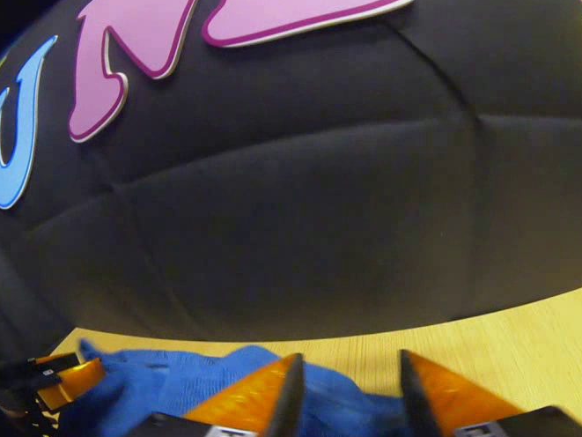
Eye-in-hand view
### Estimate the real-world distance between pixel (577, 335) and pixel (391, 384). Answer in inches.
7.7 in

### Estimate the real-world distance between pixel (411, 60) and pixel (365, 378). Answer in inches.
11.9 in

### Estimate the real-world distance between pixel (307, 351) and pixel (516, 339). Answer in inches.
8.8 in

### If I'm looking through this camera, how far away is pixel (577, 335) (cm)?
13.8 cm

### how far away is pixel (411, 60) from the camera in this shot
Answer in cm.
15.4 cm

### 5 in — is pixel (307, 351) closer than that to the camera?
nope

